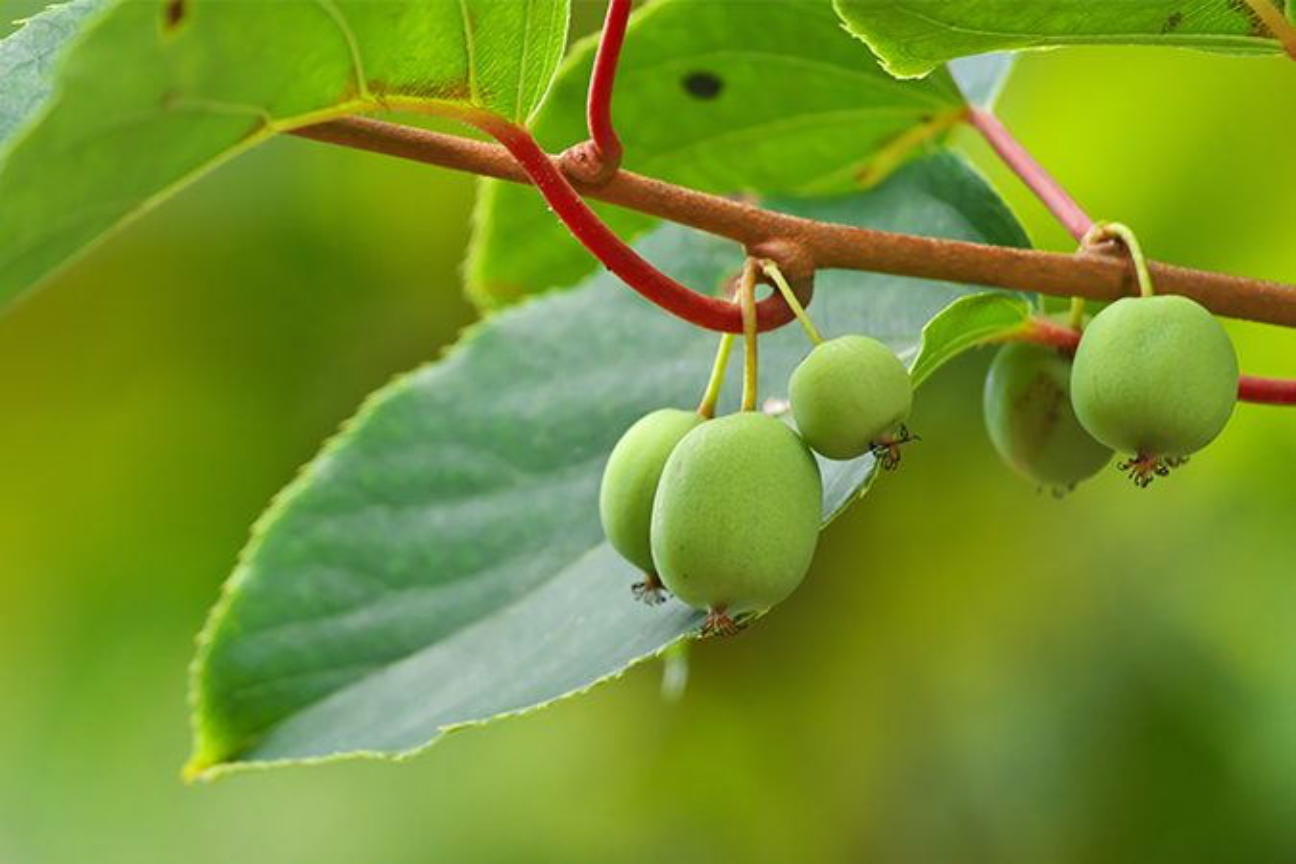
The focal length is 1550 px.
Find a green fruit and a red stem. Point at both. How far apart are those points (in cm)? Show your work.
Green fruit: at (736, 515), depth ≈ 16.0 cm
Red stem: at (615, 246), depth ≈ 16.3 cm
Offset in the image plane ≈ 3.1 cm
Depth offset = 16.3 - 16.0 = 0.3 cm
Distance = sqrt(offset in the image plane^2 + depth offset^2) = sqrt(3.1^2 + 0.3^2) = 3.1 cm
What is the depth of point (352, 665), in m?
0.22
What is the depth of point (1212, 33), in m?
0.18
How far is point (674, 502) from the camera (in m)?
0.16
